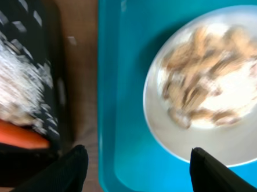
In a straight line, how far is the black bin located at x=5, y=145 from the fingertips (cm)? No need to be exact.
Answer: 19 cm.
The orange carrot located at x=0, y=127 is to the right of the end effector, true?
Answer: No.
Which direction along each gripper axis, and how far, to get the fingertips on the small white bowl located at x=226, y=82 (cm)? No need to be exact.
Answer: 7 cm to the right / 1 cm up / 8 cm forward.
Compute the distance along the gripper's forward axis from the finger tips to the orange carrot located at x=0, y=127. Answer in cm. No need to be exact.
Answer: 8 cm.
